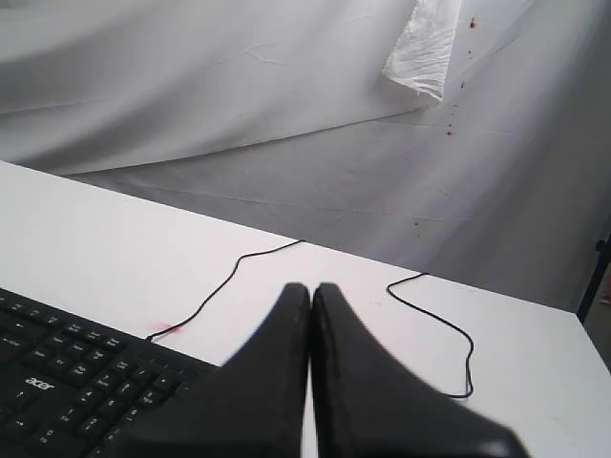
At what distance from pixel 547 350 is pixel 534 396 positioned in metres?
0.103

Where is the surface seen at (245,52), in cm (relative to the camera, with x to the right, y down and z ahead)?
(-14.6, -39.1, 117.3)

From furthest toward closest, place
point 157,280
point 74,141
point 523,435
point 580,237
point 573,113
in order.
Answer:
1. point 74,141
2. point 580,237
3. point 573,113
4. point 157,280
5. point 523,435

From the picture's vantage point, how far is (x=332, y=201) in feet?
4.154

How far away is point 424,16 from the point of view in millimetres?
1076

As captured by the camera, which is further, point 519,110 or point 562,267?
point 562,267

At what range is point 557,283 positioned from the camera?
1243mm

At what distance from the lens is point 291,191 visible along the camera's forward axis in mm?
1277

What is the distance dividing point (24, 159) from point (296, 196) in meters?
0.779

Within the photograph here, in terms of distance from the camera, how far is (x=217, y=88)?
1214 millimetres

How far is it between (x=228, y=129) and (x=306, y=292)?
1.175 m

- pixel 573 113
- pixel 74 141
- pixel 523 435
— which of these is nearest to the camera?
pixel 523 435

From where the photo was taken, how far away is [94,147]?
1309mm

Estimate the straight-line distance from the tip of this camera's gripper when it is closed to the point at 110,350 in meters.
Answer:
0.330

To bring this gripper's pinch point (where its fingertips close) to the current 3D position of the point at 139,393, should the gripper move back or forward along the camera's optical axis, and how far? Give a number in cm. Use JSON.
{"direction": "forward", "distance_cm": 23.9}

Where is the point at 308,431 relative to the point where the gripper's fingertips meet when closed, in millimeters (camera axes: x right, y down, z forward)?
(2, 146, 262)

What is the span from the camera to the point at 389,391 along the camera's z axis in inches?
2.67

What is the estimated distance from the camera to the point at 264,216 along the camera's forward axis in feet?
4.305

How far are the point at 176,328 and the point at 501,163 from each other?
3.139ft

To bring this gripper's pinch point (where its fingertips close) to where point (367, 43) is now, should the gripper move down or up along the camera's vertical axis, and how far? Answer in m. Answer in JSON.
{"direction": "up", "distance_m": 0.430}

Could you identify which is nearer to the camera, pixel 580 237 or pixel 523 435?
pixel 523 435

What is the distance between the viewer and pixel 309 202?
127.8 cm

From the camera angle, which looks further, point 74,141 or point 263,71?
point 74,141

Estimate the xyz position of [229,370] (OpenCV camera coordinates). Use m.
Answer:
(-0.012, 0.025, 0.074)

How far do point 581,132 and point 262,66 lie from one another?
2.564 ft

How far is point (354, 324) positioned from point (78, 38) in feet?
4.332

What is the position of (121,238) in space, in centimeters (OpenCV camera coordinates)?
(-24.4, 3.8, 63.0)
